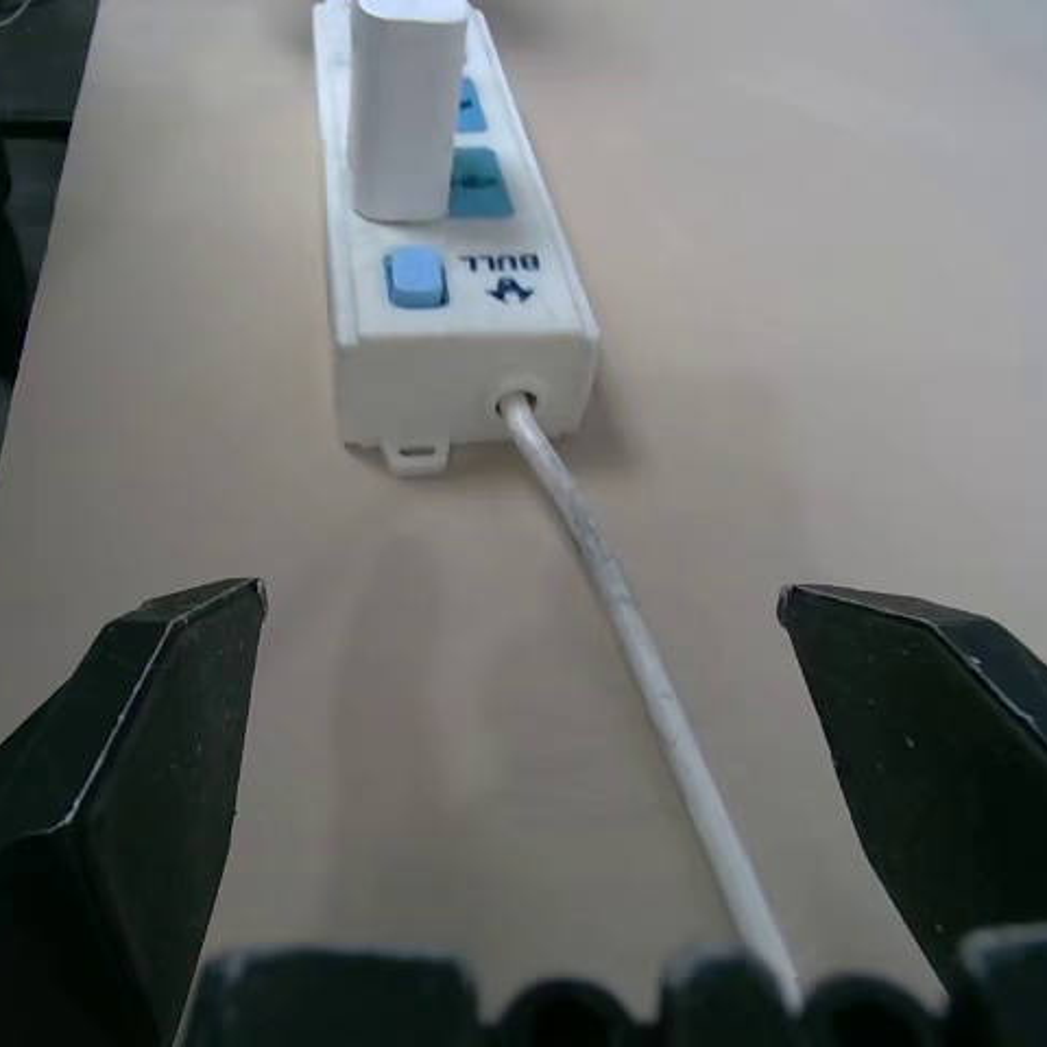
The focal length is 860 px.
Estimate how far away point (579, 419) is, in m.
0.201
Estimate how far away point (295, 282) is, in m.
0.241
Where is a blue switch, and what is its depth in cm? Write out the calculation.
Pixel: (415, 282)
Edges: (387, 278), (443, 278)
Size in the image = 443 - 387 = 56 px
True size ≈ 1.2 cm
Distance = focal length · true size / size in the image = 860 · 1.2 / 56 = 18.4 cm
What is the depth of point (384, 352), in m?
0.179
